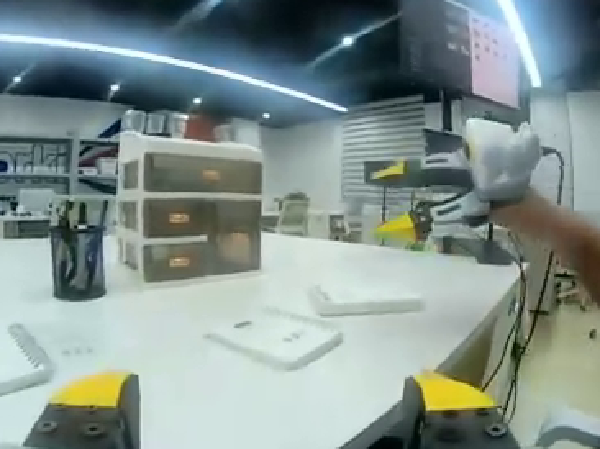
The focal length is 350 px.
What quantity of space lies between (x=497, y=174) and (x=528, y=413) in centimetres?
159.4

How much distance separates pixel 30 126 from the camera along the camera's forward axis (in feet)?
12.49

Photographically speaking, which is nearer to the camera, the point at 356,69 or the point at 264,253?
the point at 264,253

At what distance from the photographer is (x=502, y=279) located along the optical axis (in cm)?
58.9

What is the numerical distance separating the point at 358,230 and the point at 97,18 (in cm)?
425.4

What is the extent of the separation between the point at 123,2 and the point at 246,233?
10.243 feet

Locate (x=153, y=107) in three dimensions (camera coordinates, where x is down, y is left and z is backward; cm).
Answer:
(-203.4, 252.6, -538.1)

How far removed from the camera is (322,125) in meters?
5.90

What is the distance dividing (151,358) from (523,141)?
392mm

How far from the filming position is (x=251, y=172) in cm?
60.4

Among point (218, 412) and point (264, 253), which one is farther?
point (264, 253)

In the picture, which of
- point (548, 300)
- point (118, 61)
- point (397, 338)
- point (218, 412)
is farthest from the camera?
point (118, 61)

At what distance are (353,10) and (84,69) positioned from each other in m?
3.52

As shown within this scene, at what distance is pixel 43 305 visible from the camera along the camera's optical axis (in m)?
0.34

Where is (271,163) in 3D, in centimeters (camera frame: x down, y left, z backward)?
(-116.9, 54.2, -652.1)

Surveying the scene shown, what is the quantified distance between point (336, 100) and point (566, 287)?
436.2 cm

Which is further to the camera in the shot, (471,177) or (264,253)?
(264,253)

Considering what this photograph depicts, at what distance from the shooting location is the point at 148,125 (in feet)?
15.60

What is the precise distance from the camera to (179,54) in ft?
11.99

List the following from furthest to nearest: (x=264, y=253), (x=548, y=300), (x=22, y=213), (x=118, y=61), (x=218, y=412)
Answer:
(x=118, y=61), (x=548, y=300), (x=22, y=213), (x=264, y=253), (x=218, y=412)

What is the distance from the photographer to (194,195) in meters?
0.53

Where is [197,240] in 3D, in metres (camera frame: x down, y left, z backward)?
(0.026, 0.163, -0.535)

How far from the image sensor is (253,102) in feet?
18.38
